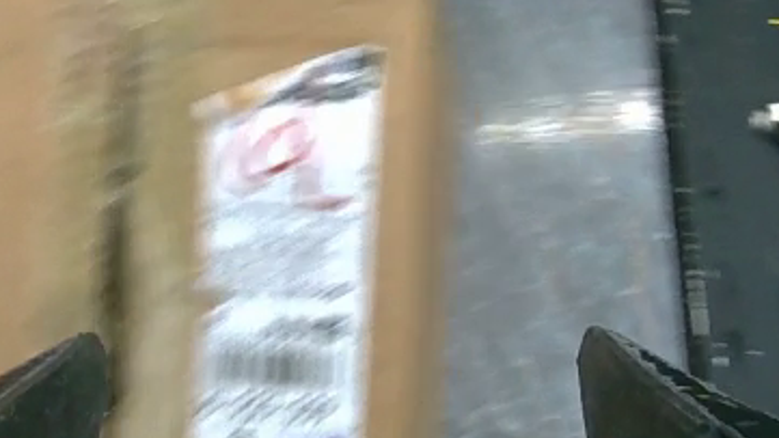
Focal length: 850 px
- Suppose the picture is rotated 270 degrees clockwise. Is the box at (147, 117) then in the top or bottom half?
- bottom
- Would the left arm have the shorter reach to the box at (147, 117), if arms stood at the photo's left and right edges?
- yes
